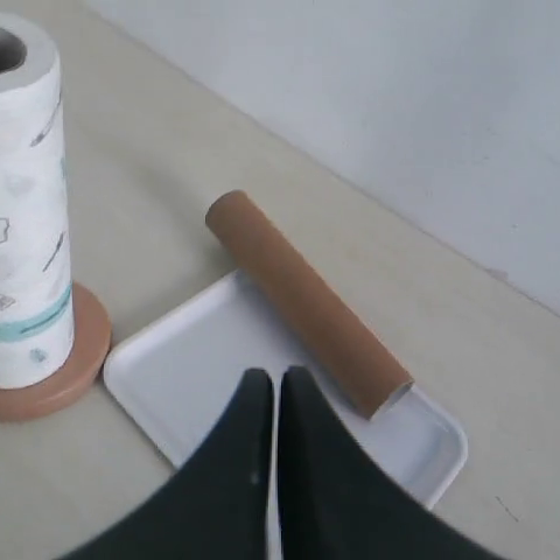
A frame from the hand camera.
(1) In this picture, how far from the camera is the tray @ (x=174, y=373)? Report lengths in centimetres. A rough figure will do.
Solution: I'd estimate 48 centimetres.
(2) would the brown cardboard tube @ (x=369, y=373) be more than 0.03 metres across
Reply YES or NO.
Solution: YES
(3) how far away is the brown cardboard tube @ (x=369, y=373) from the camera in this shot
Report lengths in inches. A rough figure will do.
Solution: 18 inches.
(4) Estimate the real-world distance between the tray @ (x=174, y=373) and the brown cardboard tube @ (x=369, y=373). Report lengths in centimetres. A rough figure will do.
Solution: About 16 centimetres, straight-line.
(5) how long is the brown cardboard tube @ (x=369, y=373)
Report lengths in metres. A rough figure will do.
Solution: Around 0.24 metres long.
